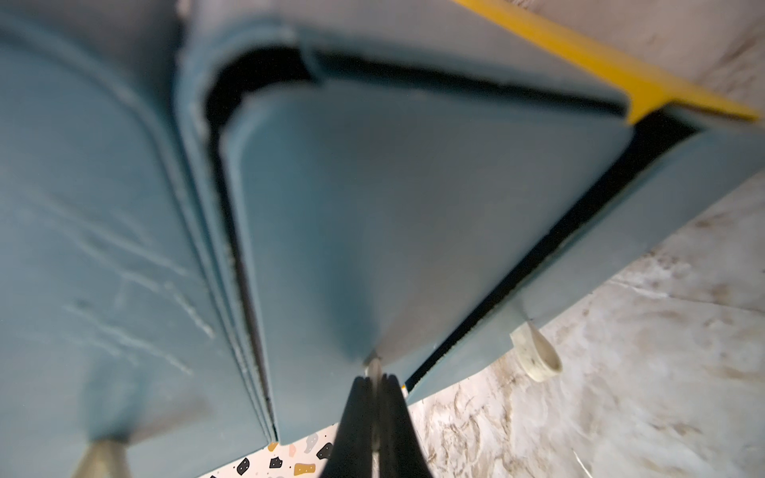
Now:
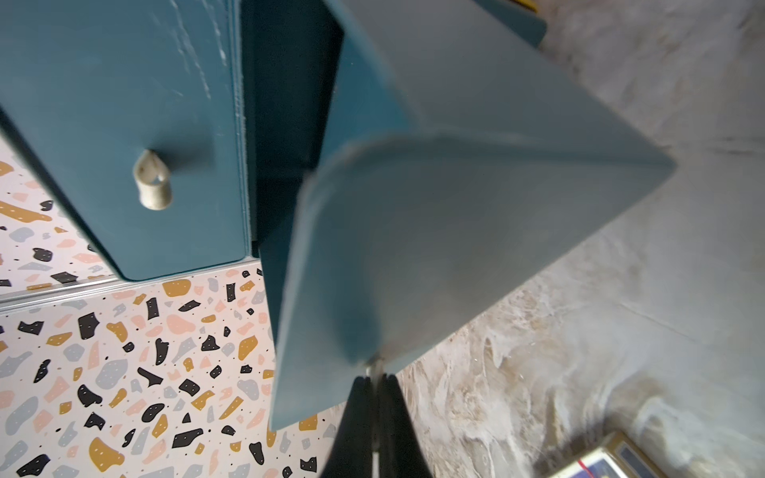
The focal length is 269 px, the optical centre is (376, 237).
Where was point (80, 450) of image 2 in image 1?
out of view
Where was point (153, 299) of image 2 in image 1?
hidden
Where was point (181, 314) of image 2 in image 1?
hidden
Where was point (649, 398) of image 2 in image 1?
out of view
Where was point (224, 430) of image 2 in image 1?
out of view
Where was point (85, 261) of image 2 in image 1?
hidden
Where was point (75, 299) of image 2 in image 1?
hidden
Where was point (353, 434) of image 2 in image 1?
on the gripper
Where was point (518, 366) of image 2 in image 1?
out of view
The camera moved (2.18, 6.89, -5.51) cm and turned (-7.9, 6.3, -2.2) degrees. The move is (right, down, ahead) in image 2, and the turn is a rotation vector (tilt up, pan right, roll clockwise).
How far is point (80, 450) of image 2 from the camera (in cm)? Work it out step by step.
Match in image 1: out of view, so can't triangulate
Depth ≈ 55.6 cm
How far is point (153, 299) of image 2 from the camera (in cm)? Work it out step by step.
Match in image 1: hidden, so can't triangulate
Depth ≈ 72.5 cm
